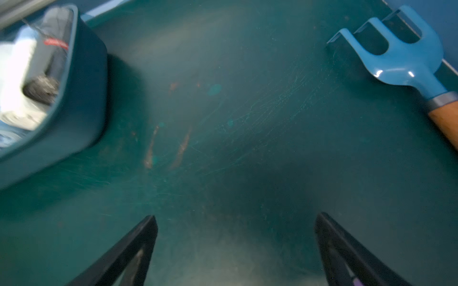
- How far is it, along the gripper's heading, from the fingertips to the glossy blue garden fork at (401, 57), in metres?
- 0.104 m
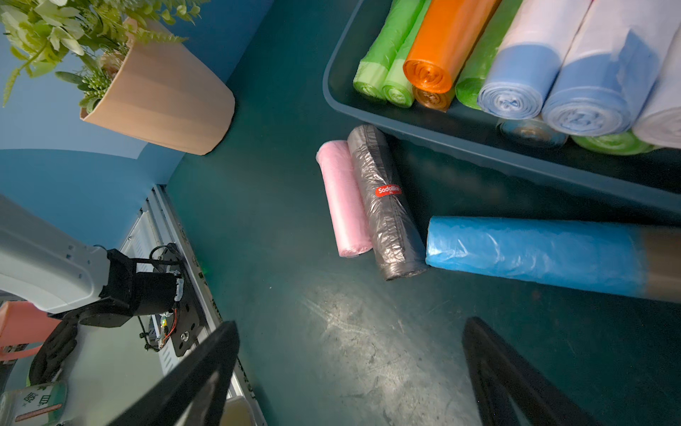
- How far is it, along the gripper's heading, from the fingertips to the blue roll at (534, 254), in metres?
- 0.073 m
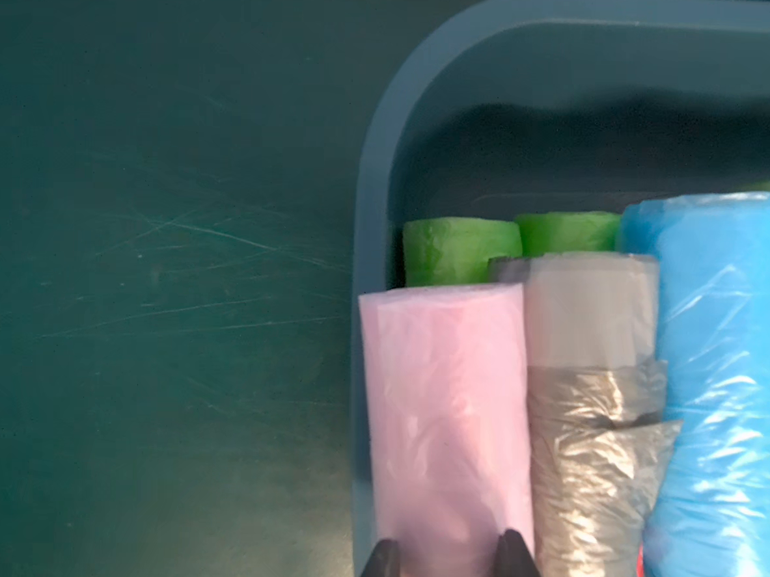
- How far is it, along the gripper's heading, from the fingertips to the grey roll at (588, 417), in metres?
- 0.019 m
